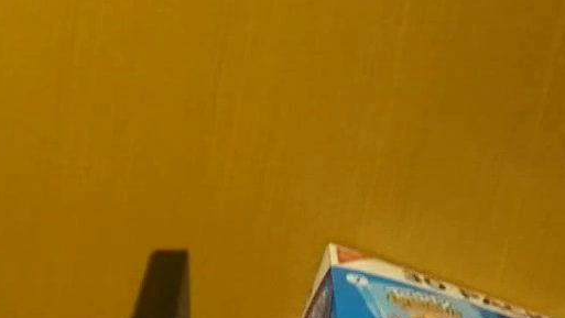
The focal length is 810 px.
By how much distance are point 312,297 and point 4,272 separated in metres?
0.238

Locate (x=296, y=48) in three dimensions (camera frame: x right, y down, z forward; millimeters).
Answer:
(10, -77, 567)

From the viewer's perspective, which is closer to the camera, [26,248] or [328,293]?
[328,293]

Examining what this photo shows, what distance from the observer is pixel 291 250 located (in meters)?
0.601

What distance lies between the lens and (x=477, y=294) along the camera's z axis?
595 mm

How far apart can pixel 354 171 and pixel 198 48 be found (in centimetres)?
14.1

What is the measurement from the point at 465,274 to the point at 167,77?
261mm

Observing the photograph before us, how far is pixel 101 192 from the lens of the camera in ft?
1.958

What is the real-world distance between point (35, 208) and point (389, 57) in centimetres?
28.4

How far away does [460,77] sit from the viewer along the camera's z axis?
0.566m

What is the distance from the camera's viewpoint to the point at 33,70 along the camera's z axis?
22.75 inches

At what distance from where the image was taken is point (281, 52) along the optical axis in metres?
0.567

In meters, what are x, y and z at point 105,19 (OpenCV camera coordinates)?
(-0.125, -0.099, 0.567)

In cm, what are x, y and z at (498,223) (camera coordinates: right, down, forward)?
(15.6, 4.7, 59.0)

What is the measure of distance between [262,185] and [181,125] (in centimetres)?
7.3

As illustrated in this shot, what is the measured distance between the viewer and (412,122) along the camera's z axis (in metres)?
0.575

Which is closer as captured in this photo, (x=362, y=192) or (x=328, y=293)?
(x=328, y=293)

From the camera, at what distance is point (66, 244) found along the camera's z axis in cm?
60.8

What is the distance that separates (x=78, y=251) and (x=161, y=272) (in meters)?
0.488

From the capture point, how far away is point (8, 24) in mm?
571
